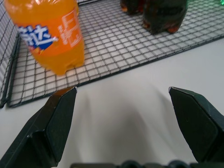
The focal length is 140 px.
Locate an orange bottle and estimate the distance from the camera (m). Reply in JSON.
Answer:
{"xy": [49, 35], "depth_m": 0.130}

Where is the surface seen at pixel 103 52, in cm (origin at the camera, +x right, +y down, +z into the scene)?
(-1.2, -4.5, 19.5)

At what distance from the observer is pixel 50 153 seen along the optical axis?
6.6cm

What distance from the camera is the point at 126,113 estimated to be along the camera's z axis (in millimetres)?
129

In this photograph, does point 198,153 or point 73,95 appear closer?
point 198,153

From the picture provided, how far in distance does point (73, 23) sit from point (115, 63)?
68mm

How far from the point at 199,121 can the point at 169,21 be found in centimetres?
16.3

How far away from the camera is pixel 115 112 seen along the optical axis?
0.431 ft

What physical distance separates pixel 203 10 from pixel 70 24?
250 mm

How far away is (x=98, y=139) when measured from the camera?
0.12 meters

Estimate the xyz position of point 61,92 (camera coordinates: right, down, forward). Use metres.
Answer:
(-0.031, 0.005, 0.085)

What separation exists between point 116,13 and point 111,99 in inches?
8.35

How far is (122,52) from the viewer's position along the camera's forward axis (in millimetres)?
190

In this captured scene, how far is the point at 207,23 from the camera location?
22.1cm

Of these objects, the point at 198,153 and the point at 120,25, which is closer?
the point at 198,153

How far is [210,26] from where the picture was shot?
0.21 metres

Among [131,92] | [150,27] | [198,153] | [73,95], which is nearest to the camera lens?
[198,153]

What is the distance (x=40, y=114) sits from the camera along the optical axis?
6.7 centimetres
